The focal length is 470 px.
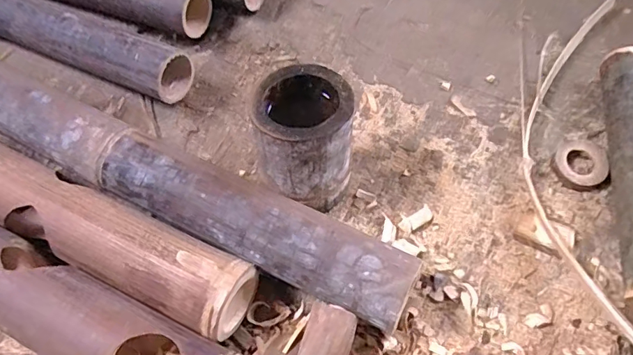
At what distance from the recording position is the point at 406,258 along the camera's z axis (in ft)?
1.40

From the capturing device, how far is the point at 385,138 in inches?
22.82

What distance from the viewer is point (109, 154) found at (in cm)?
49.2

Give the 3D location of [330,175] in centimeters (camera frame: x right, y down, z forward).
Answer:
(1.4, -0.2, 47.9)

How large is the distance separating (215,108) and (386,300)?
35.7 cm

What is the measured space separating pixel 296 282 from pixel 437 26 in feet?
1.41

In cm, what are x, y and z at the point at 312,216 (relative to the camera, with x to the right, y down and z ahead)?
(-0.4, 3.7, 45.2)

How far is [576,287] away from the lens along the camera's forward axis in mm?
477

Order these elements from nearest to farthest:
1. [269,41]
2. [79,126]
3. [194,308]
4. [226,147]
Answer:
[194,308], [79,126], [226,147], [269,41]

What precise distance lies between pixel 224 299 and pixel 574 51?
21.70 inches

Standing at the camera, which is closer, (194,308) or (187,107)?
(194,308)

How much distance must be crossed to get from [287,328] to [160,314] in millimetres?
122

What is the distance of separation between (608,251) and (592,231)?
0.084ft

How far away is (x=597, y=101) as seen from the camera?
584mm

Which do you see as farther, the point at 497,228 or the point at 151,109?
the point at 151,109

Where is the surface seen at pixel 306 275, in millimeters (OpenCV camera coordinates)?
(-9, 91, 430)

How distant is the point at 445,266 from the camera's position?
49.4 centimetres

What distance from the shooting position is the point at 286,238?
43.3 cm

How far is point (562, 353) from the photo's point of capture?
17.64 inches

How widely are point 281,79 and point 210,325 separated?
238mm

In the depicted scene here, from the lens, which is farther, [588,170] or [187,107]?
[187,107]

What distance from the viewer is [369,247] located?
42.8 cm

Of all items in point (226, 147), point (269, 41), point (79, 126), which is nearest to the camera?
point (79, 126)
